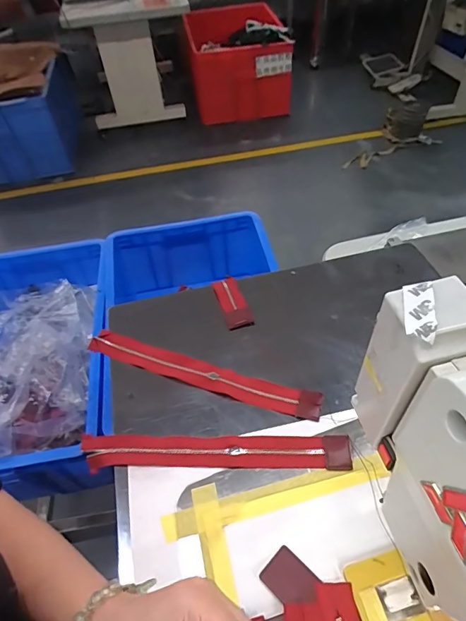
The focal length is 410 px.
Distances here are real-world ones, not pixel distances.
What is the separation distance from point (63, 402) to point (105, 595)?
21.88 inches

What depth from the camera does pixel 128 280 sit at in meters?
1.06

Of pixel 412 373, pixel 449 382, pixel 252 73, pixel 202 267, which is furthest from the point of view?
pixel 252 73

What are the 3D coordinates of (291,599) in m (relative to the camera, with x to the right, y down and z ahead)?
(0.049, 0.239, 0.338)

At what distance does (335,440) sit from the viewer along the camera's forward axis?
1.397 feet

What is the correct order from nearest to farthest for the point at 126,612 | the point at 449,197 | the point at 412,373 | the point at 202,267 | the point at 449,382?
the point at 449,382 < the point at 412,373 < the point at 126,612 < the point at 202,267 < the point at 449,197

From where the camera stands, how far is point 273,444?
42.6cm

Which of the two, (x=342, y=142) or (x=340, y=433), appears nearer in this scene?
(x=340, y=433)

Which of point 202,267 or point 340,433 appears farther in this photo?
point 202,267

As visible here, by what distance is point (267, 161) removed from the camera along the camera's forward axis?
2.36 meters

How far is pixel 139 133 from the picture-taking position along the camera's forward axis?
8.838 feet

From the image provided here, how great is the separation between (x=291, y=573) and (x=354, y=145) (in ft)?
8.01

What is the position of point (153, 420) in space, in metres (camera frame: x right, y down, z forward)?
(-0.090, 0.125, 0.463)

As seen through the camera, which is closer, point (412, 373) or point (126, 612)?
point (412, 373)

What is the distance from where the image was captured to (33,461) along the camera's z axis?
0.63m

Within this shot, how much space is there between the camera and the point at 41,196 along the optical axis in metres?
2.37

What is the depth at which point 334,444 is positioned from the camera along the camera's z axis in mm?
423

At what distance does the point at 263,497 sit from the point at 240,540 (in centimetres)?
4.3

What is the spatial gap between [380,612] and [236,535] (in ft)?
0.42

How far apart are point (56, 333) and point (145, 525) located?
20.36 inches

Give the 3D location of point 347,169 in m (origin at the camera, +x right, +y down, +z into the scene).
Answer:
(0.625, -0.767, 2.225)

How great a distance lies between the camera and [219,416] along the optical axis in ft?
1.50

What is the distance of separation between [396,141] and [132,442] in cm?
245.1
